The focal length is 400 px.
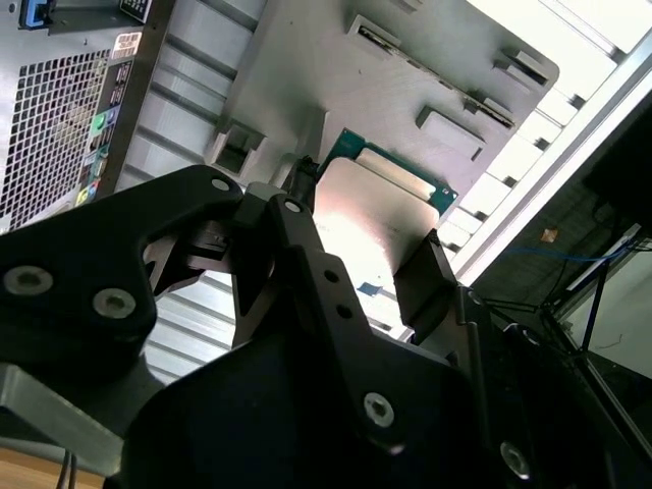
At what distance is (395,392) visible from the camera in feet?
0.225

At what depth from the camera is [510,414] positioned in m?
0.077

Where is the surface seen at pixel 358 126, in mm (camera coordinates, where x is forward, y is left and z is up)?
(328, -27, 94)

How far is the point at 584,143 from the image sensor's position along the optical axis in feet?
1.103

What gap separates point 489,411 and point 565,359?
1.254 metres

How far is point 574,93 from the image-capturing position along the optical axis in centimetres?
31.7

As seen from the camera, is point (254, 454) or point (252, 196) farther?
point (252, 196)

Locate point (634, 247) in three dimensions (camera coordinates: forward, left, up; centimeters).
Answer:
(115.7, -89.8, -1.4)

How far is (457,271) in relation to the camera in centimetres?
40.5

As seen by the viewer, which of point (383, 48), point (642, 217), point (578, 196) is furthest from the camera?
point (578, 196)

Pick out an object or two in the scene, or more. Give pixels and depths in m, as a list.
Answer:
- cpu (372, 219): 0.145 m

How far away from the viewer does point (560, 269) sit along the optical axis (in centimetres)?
136.1

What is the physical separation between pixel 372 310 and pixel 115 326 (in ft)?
1.270

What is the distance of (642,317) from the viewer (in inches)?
50.87

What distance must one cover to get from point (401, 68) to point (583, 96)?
149 millimetres

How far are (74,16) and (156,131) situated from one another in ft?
0.425

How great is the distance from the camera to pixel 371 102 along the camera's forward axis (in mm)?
318

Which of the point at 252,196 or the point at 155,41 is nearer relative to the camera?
the point at 252,196
